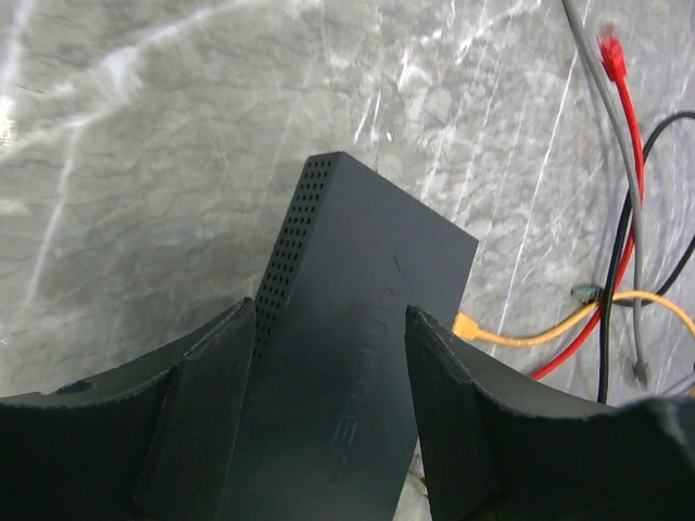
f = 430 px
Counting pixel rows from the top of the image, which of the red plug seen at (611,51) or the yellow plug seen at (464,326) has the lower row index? the red plug
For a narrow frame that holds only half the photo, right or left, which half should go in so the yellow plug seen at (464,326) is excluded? left
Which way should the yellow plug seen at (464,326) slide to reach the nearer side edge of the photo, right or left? right
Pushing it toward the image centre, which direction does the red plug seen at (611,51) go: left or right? left
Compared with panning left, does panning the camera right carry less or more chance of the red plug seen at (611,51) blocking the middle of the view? more
